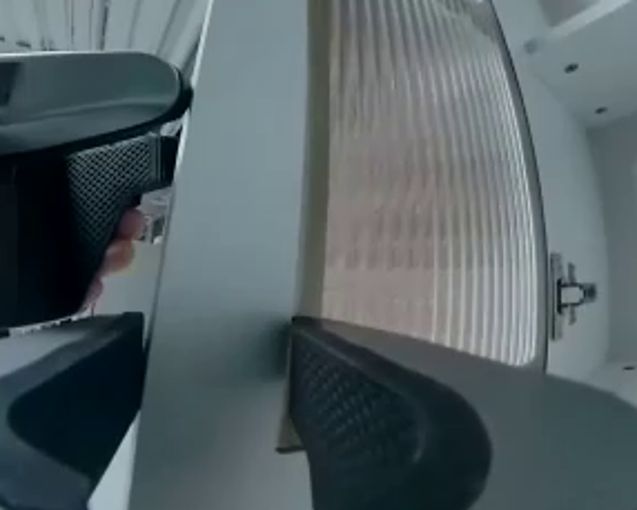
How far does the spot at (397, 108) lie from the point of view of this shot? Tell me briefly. It's roughly 0.148m from the lens.
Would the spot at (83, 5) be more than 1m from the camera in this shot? Yes.
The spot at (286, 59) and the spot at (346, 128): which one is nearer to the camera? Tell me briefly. The spot at (286, 59) is the nearer one.
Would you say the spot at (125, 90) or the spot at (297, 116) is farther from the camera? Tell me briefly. I'd go with the spot at (297, 116).
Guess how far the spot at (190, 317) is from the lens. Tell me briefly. It's roughly 0.099m from the lens.
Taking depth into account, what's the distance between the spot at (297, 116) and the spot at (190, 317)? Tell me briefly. Around 0.077m.
